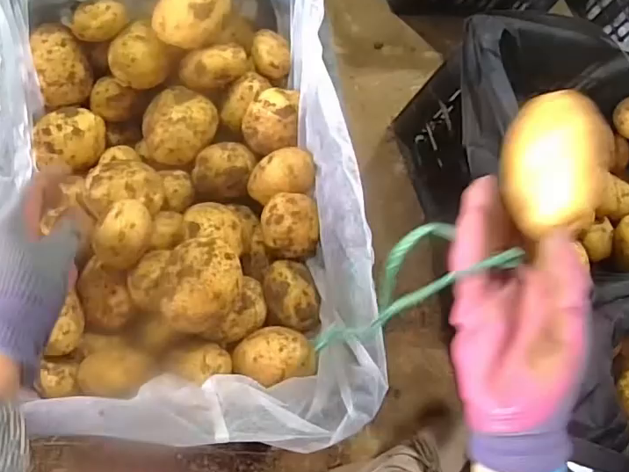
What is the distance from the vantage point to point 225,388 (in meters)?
0.416

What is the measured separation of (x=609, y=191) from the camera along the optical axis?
763mm

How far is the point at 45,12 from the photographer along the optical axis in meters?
0.540

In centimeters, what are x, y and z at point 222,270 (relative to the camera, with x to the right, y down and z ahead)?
(-7.9, 3.0, 46.3)

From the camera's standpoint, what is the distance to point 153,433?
36.7 centimetres

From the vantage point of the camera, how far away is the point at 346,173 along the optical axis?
0.481 metres

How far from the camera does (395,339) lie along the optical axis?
0.800 m

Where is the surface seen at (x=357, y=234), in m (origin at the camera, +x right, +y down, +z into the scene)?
(0.037, -0.002, 0.473)

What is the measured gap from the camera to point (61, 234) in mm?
335

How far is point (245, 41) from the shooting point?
0.606 meters

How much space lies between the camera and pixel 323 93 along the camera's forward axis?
50.9 cm

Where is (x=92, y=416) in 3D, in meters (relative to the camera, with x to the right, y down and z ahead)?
(-0.162, 0.131, 0.357)
